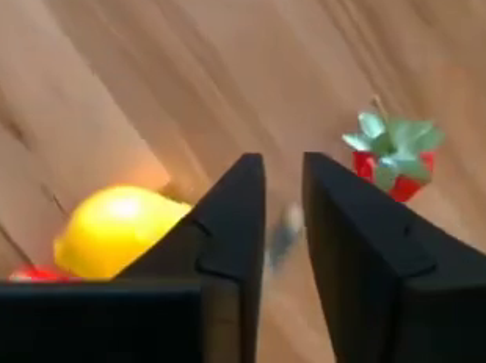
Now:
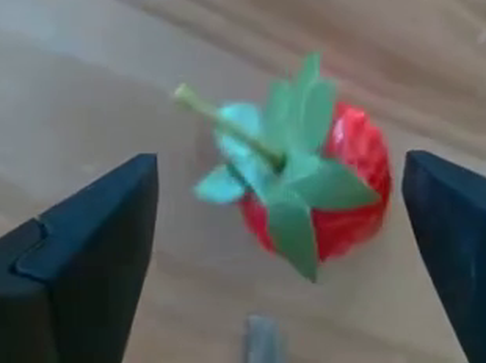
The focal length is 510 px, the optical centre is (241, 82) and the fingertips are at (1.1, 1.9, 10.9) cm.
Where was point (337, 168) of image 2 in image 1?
[421, 165]
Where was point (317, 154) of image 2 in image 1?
[416, 155]
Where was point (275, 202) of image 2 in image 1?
[383, 162]
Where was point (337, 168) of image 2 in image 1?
[421, 165]
